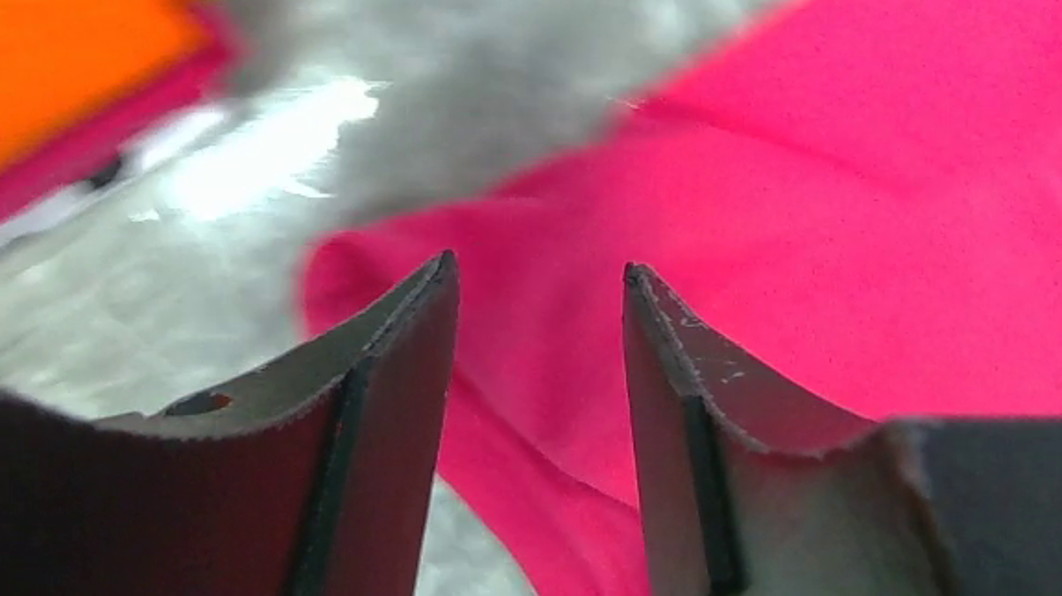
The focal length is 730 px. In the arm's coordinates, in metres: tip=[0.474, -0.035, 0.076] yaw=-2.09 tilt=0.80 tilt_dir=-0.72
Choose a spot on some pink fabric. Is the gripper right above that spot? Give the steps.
Pink fabric: at (900, 190)
Where the gripper would land: (509, 232)
Gap right in the image ≈ 0.126 m
Gap up in the image ≈ 0.010 m
Image right, in the arm's axes = (cos(yaw), sin(yaw)) = (cos(-2.09), sin(-2.09)) = (-0.496, -0.868)
Image up, in the arm's axes = (-sin(yaw), cos(yaw)) = (0.868, -0.496)
Move = gap right × image right + gap up × image up = 0.126 × (-0.496, -0.868) + 0.010 × (0.868, -0.496) = (-0.054, -0.114) m
New position = tip + move = (0.474, -0.035) + (-0.054, -0.114) = (0.420, -0.149) m
Length of the move = √((-0.054)² + (-0.114)²) = 0.126 m
Lined up (within 0.02 m)? 0.126 ≥ 0.02, so no
